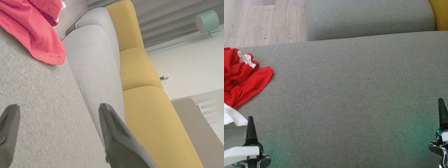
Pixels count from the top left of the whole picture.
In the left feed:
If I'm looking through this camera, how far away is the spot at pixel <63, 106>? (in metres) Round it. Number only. 0.28
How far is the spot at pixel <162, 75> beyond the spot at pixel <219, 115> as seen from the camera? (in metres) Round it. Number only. 0.52
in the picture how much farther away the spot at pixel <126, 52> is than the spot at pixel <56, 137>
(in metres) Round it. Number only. 2.56
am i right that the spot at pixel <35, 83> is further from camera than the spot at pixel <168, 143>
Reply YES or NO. NO.
